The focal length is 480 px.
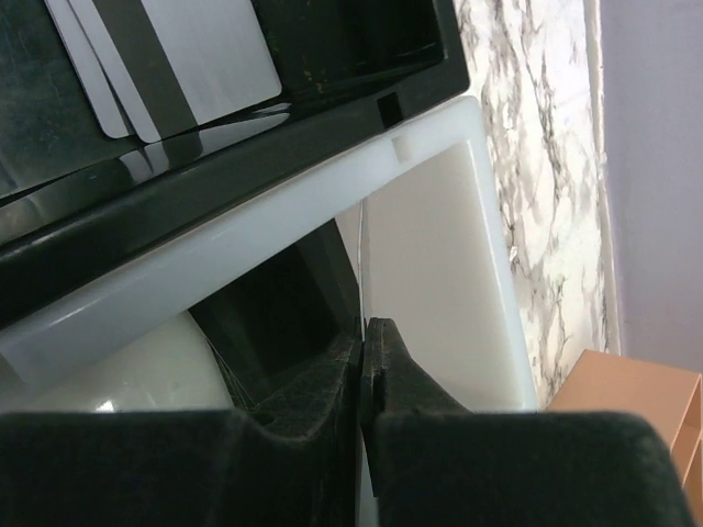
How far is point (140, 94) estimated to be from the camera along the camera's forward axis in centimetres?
14.2

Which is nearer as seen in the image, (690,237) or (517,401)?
(517,401)

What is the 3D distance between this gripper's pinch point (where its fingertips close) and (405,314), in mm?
38

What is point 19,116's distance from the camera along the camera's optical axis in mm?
128

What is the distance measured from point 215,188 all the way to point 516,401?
0.432ft

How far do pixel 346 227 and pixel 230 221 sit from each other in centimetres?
10.1

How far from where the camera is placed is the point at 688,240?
15.26 inches

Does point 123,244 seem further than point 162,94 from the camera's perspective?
No

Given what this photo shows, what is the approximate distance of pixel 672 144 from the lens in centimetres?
36.7

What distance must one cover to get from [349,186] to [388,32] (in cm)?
5.6

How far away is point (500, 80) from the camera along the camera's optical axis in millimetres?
275

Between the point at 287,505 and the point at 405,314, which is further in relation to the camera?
the point at 405,314

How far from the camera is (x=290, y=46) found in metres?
0.163

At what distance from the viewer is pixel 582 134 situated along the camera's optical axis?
1.166 ft

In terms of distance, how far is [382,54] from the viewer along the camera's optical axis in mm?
136

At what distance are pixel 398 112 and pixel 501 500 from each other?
9.7cm

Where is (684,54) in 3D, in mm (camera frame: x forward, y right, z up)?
(337, 252, 158)

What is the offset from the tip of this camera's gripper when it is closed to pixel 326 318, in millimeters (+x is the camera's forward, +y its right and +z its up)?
(43, -15, -3)

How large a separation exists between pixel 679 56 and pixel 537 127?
5.72 inches

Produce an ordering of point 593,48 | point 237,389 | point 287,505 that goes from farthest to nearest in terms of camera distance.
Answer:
point 593,48
point 237,389
point 287,505

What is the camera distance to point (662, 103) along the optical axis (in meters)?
0.361

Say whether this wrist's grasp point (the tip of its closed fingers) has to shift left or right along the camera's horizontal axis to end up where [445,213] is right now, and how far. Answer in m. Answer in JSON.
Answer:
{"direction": "right", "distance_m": 0.023}

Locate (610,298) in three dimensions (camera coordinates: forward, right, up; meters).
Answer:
(0.431, 0.246, -0.033)

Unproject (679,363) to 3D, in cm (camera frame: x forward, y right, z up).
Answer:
(43.7, 32.1, -9.9)

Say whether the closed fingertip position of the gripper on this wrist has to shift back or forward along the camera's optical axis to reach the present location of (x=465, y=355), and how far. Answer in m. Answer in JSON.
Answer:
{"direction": "forward", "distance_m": 0.022}

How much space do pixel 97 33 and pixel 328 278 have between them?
0.107 metres

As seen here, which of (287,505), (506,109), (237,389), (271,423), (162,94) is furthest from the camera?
(506,109)
